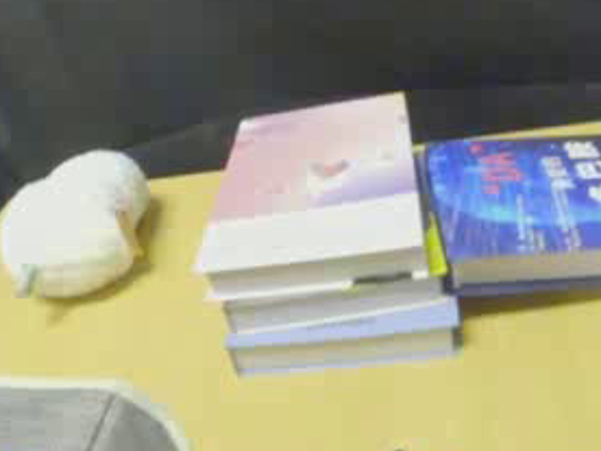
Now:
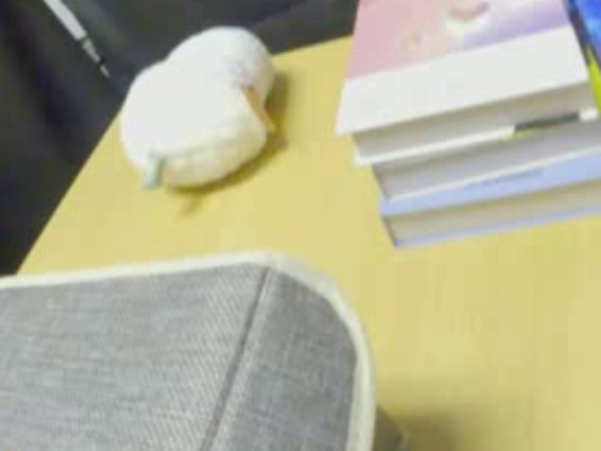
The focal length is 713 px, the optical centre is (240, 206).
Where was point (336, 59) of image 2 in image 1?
[206, 194]
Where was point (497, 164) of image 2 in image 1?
[335, 310]
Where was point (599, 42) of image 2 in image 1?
[442, 207]
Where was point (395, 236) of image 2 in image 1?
[238, 364]
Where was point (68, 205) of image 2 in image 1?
out of view
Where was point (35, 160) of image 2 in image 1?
out of view
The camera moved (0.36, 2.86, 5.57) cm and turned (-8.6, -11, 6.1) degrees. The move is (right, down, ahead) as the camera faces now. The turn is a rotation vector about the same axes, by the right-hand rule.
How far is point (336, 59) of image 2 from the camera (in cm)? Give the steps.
Same point in image 1: (206, 194)
Lens distortion: too large to triangulate
Estimated depth ≈ 74.9 cm
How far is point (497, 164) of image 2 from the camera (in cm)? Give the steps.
Same point in image 1: (335, 310)
Lens distortion: too large to triangulate
Estimated depth ≈ 42.8 cm
